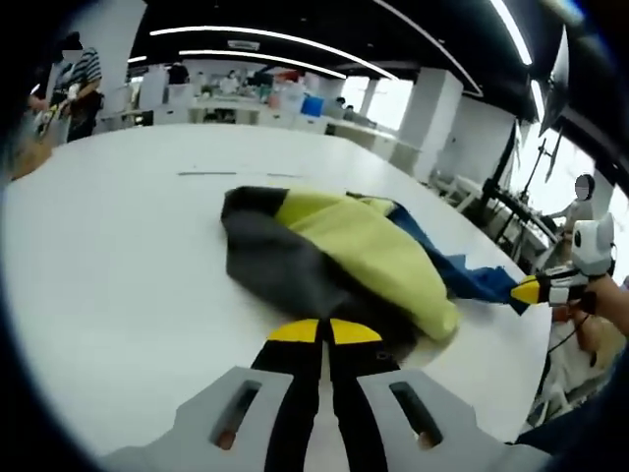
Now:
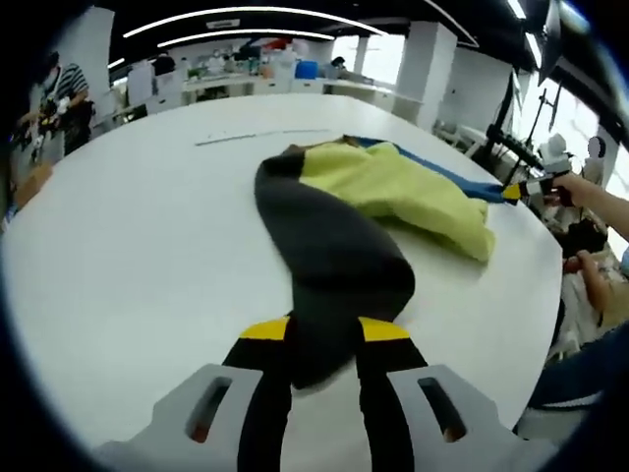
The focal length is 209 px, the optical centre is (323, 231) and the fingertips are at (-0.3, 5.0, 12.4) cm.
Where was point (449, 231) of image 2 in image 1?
[408, 304]
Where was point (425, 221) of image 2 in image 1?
[385, 290]
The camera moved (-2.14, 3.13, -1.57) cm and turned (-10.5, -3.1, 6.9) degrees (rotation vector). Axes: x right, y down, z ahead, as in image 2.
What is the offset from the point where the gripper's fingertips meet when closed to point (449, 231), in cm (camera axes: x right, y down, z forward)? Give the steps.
Same point in image 1: (408, 304)
Lens distortion: too large to triangulate
Depth ≈ 17.9 cm
Right of the camera ≈ 12.4 cm
Down from the camera ≈ 0.0 cm
Offset = (right, down, depth) - fingertips = (12.4, 0.0, 17.9) - (-0.3, 5.0, 12.4) = (12.7, -5.0, 5.5) cm
Would closing now pinch that exact spot? no
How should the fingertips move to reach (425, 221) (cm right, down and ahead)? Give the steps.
Same point in image 1: (385, 290)
Lens distortion: too large to triangulate
Depth ≈ 18.8 cm
Right of the camera ≈ 10.0 cm
Down from the camera ≈ -1.0 cm
Offset = (right, down, depth) - fingertips = (10.0, -1.0, 18.8) - (-0.3, 5.0, 12.4) = (10.3, -6.0, 6.4) cm
Would closing now pinch that exact spot? no
